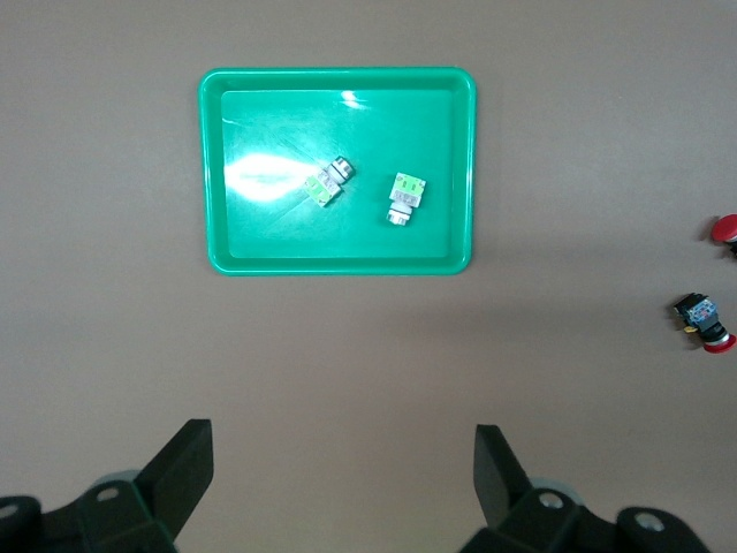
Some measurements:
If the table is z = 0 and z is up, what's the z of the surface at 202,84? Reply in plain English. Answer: Its height is 0.02 meters.
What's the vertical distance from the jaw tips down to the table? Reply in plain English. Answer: I'd estimate 0.44 meters.
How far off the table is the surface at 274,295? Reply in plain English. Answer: Its height is 0.00 meters.
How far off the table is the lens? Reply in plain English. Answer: It's 0.59 meters up.
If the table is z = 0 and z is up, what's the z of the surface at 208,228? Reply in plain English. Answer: It's 0.02 meters up.
